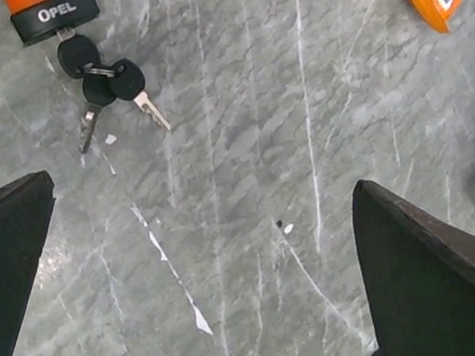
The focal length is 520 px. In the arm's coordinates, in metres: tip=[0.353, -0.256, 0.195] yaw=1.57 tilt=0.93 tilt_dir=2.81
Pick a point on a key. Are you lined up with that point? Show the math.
Key: pixel (127, 85)
Spot straight below the gripper: (95, 150)
Error right in the picture ≈ 0.017 m
Error up in the picture ≈ 0.040 m
Picture right, in the arm's axes = (cos(yaw), sin(yaw)) = (cos(1.57), sin(1.57)) = (0.001, 1.000)
Picture up, in the arm's axes = (-sin(yaw), cos(yaw)) = (-1.000, 0.001)
Move = error right · picture right + error up · picture up = 0.017 · (0.001, 1.000) + 0.040 · (-1.000, 0.001) = (-0.040, 0.017) m
New position = tip + move = (0.353, -0.256) + (-0.040, 0.017) = (0.313, -0.239) m
Length of the move = √((-0.040)² + 0.017²) = 0.043 m
Lined up (within 0.02 m)? 0.043 ≥ 0.02, so no
